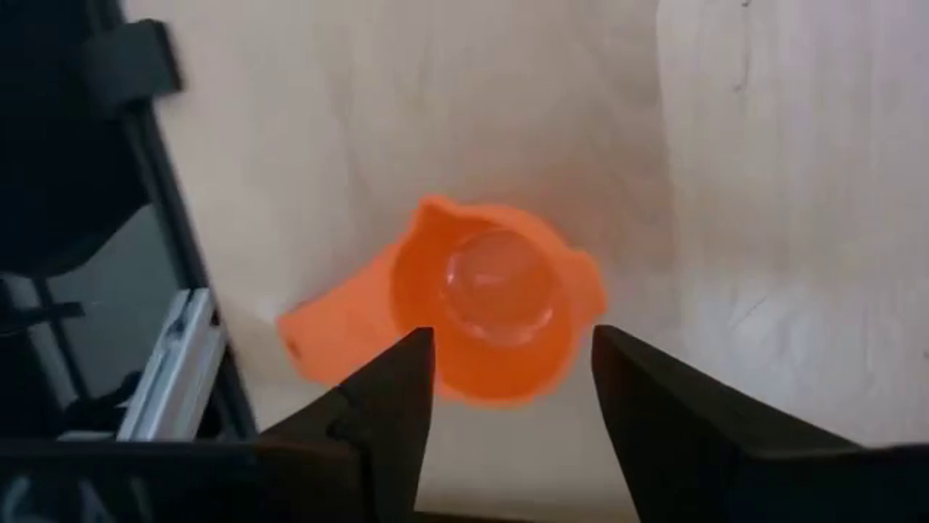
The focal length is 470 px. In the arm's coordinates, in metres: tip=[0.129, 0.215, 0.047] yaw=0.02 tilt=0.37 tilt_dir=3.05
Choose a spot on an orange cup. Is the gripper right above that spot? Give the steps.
Orange cup: at (482, 278)
Where the gripper would land: (549, 285)
Offset right in the picture ≈ -0.021 m
Offset up in the picture ≈ -0.001 m
Picture right, in the arm's axes = (cos(yaw), sin(yaw)) = (cos(0.02), sin(0.02)) = (1.000, 0.020)
Picture up, in the arm's axes = (-sin(yaw), cos(yaw)) = (-0.020, 1.000)
Move = offset right × picture right + offset up × picture up = -0.021 × (1.000, 0.020) + (-0.001) × (-0.020, 1.000) = (-0.021, -0.001) m
New position = tip + move = (0.129, 0.215) + (-0.021, -0.001) = (0.108, 0.214) m
Distance to move = √((-0.021)² + (-0.001)²) = 0.021 m
Lined up (within 0.02 m)? 0.021 ≥ 0.02, so no
